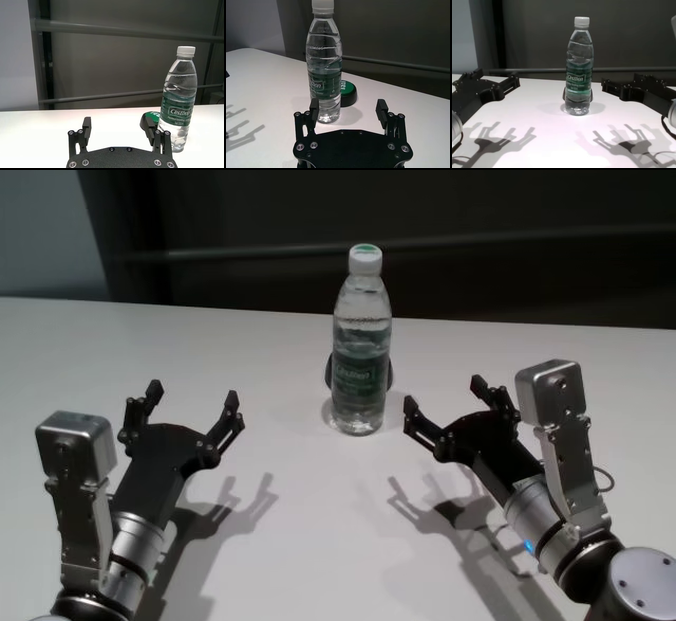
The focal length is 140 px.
The photo places the horizontal rail at column 122, row 31 at a depth of 67.4 cm.
From the camera's viewpoint, the closer of the spot at pixel column 216, row 13 and the spot at pixel column 64, row 29 is the spot at pixel column 64, row 29.
Relative to the camera, the bottle at column 178, row 105 sits at a depth of 27.5 cm.
In camera coordinates, the spot at pixel column 8, row 116 has a depth of 42.5 cm.
